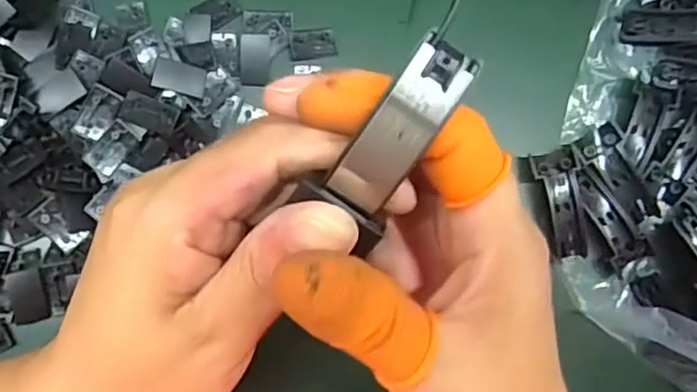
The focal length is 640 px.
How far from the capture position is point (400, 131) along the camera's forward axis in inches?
6.30

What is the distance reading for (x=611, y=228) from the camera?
1.162 feet

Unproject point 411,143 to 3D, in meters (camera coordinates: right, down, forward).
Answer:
(0.016, -0.013, 0.161)

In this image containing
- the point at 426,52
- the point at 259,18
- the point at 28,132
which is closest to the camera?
the point at 426,52

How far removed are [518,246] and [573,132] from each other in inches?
8.17

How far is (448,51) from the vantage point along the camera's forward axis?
0.518ft

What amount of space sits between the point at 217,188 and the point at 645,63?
0.971 feet

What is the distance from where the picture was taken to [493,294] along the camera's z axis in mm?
176

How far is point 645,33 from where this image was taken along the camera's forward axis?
36.6 centimetres

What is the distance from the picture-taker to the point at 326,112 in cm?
16.3

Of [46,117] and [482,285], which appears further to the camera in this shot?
[46,117]

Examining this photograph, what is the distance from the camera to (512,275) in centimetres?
17.6

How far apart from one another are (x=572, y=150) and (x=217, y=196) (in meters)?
0.242

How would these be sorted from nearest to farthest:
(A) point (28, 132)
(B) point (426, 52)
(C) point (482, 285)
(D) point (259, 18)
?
1. (B) point (426, 52)
2. (C) point (482, 285)
3. (A) point (28, 132)
4. (D) point (259, 18)

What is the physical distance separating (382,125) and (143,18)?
21.5cm

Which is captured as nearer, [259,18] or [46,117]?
[46,117]

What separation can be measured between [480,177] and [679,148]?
23.9cm

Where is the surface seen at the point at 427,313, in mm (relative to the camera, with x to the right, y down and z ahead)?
(22, 32, 176)

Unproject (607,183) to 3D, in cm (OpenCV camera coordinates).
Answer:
(14.2, -0.7, 35.1)

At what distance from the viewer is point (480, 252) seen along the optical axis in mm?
175

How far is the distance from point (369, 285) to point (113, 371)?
8.0 cm

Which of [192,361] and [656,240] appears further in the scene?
[656,240]

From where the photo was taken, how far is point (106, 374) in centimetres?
18.3
